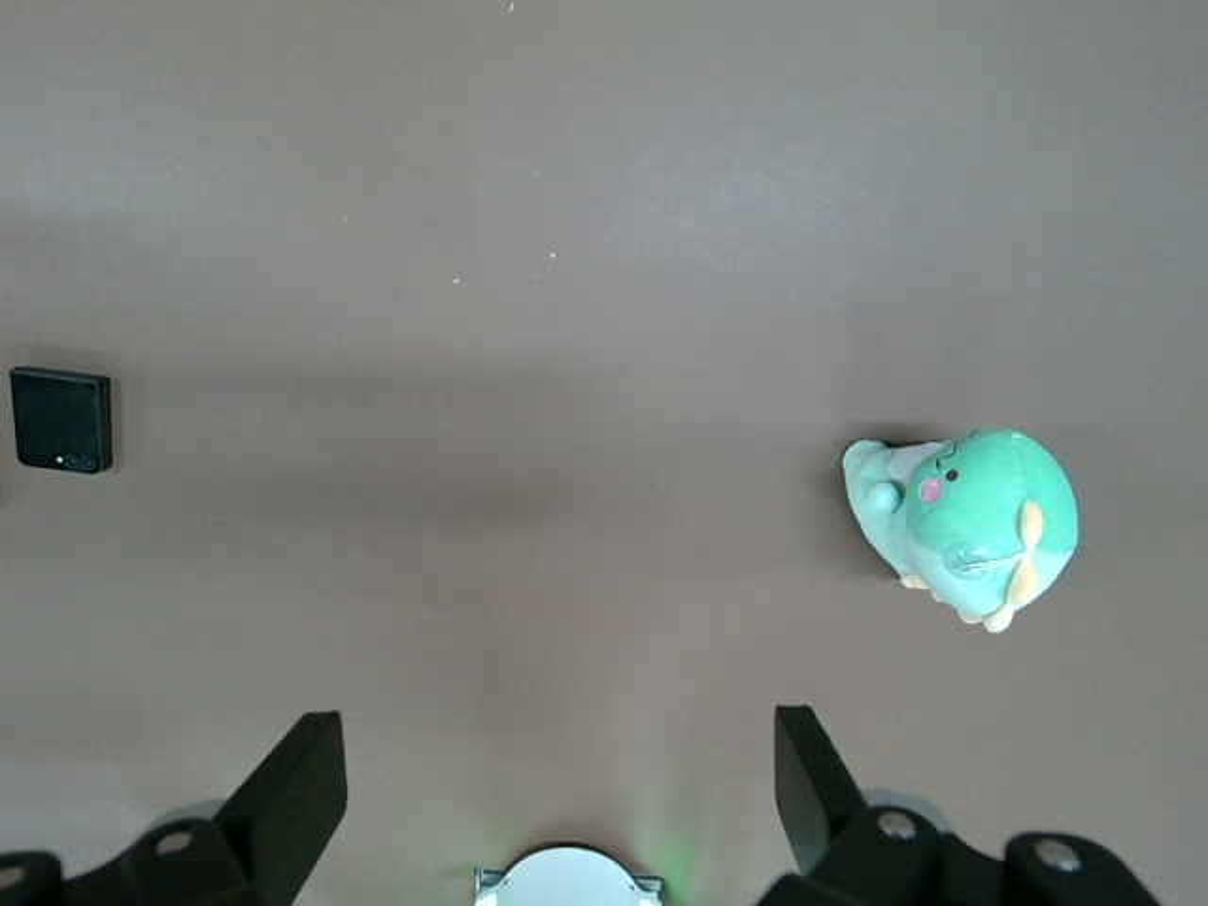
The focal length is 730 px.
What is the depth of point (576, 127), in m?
0.556
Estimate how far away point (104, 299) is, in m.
0.594
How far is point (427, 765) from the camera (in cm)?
69.8
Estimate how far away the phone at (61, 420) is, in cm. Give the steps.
Physical size ≈ 8.6 cm
Edges: (61, 370), (61, 470)
Size in pixels = 470 − 370 = 100 px
Distance = focal length × physical size / size in pixels = 730 × 8.6 / 100 = 62.8 cm
